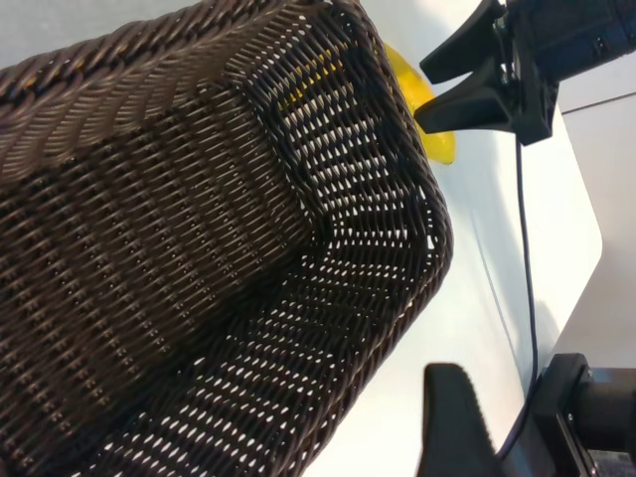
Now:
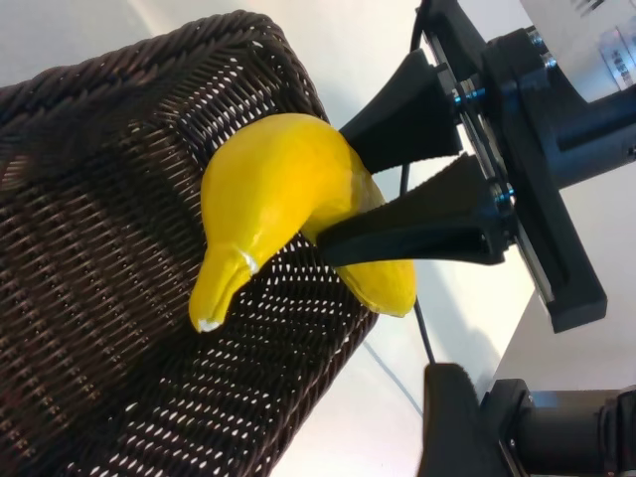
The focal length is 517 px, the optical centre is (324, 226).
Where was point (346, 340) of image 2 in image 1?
[409, 304]
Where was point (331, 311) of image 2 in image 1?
[394, 276]
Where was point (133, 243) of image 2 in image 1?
[201, 203]
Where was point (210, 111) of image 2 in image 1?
[276, 72]
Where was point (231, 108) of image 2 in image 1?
[297, 69]
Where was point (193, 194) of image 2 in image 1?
[257, 156]
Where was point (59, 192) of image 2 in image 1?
[132, 150]
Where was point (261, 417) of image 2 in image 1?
[326, 376]
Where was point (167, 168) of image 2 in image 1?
[233, 129]
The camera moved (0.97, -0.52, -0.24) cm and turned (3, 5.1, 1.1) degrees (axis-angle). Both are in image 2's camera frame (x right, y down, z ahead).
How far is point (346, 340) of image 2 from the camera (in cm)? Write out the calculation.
In image 1: (409, 304)
Lens distortion: small
Corrected for the turn = (409, 304) rotated by (-3, -5.1, -1.1) degrees = (365, 330)
Parallax in x = 365 - 346 = 19 px
Pixels from centre = 365 - 324 = 41 px
Depth = (focal length · move right - pixels from centre · move ahead) / parallax = (517 · 0.97 - 41 · (-0.24)) / 19 = (501.49 - (-9.84)) / 19 = 511.33 / 19 = 26.9 cm
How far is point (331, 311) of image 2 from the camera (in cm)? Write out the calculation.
In image 1: (394, 276)
Lens distortion: small
Corrected for the turn = (394, 276) rotated by (-3, -5.1, -1.1) degrees = (349, 302)
Parallax in x = 349 - 331 = 18 px
Pixels from centre = 349 - 324 = 25 px
Depth = (focal length · move right - pixels from centre · move ahead) / parallax = (517 · 0.97 - 25 · (-0.24)) / 18 = (501.49 - (-6)) / 18 = 507.49 / 18 = 28.2 cm
